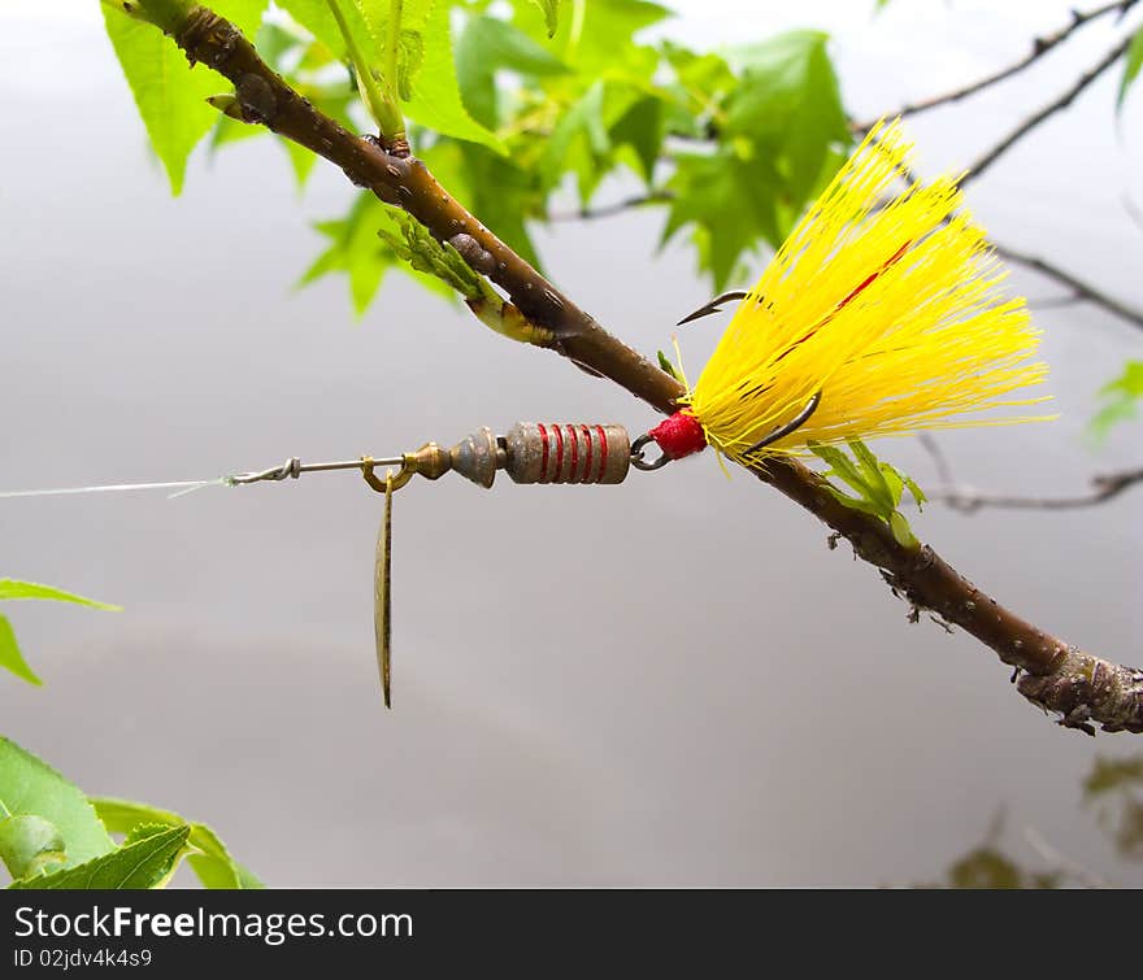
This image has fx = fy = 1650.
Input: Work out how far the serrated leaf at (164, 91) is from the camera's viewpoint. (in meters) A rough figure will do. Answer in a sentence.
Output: I'd say 0.19 m.
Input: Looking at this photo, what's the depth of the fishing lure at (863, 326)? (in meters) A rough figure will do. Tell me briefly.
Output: About 0.19 m from the camera.
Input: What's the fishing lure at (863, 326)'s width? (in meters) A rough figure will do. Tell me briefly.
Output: Best guess: 0.03 m.
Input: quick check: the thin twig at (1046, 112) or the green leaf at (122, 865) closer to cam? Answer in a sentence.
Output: The green leaf is the nearer one.
